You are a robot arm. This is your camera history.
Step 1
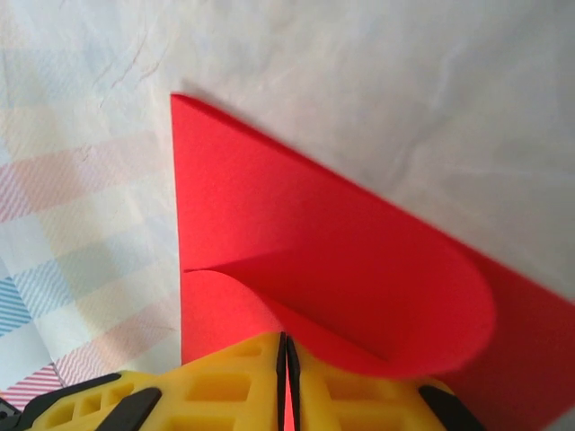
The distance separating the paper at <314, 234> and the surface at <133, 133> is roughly 72 mm.
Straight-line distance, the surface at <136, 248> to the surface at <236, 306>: 64 mm.
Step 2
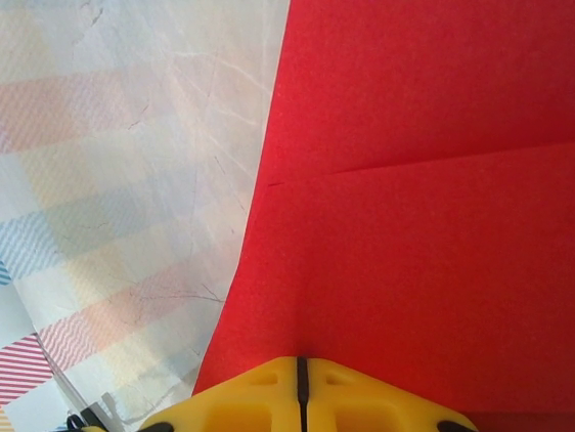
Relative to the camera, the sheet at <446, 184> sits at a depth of 50 mm.
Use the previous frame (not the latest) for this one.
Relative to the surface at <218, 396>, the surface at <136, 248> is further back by 73 mm.
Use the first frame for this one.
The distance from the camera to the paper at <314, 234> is 71 mm.
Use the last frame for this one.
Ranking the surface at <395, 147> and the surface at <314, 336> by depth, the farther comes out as the surface at <314, 336>.
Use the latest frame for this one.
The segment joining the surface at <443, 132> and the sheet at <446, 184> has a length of 7 mm.
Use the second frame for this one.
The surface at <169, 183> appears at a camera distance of 109 mm.
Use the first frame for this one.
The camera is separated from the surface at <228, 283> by 101 mm.
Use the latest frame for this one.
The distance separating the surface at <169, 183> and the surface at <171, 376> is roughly 106 mm.
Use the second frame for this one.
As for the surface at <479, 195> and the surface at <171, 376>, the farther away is the surface at <171, 376>.
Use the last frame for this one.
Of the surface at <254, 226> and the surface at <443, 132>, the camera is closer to the surface at <443, 132>.
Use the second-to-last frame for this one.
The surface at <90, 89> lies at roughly 119 mm from the camera.
